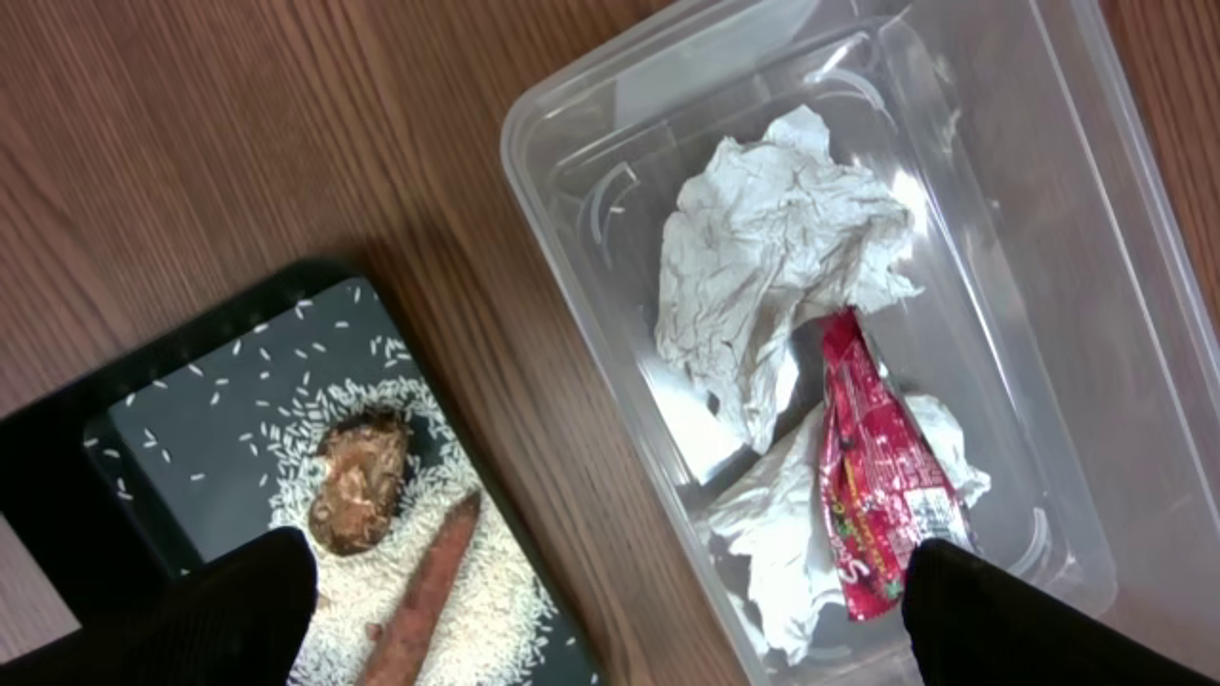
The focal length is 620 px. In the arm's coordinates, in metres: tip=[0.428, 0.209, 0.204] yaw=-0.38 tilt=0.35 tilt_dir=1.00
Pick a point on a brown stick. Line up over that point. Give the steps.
Brown stick: at (447, 551)
Spot straight below the gripper: (581, 364)
Offset right in the picture ≈ -0.063 m
Offset up in the picture ≈ -0.089 m
Picture right, in the arm's axes = (cos(yaw), sin(yaw)) = (cos(-0.38), sin(-0.38)) = (0.929, -0.371)
Picture up, in the arm's axes = (-sin(yaw), cos(yaw)) = (0.371, 0.929)
Move = offset right · picture right + offset up · picture up = -0.063 · (0.929, -0.371) + (-0.089) · (0.371, 0.929) = (-0.092, -0.059) m
Goal = tip + move = (0.428, 0.209) + (-0.092, -0.059) = (0.336, 0.150) m
Distance to move = √((-0.092)² + (-0.059)²) = 0.109 m
Lined up already (within 0.02 m)? 0.109 ≥ 0.02, so no
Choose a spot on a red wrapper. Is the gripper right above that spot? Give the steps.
Red wrapper: at (891, 504)
Spot straight below the gripper: (581, 364)
Offset right in the picture ≈ 0.138 m
Offset up in the picture ≈ -0.056 m
Picture right, in the arm's axes = (cos(yaw), sin(yaw)) = (cos(-0.38), sin(-0.38)) = (0.929, -0.371)
Picture up, in the arm's axes = (-sin(yaw), cos(yaw)) = (0.371, 0.929)
Move = offset right · picture right + offset up · picture up = 0.138 · (0.929, -0.371) + (-0.056) · (0.371, 0.929) = (0.107, -0.103) m
Goal = tip + move = (0.428, 0.209) + (0.107, -0.103) = (0.535, 0.106) m
Distance to move = √(0.107² + (-0.103)²) = 0.149 m
Lined up (within 0.02 m)? 0.149 ≥ 0.02, so no
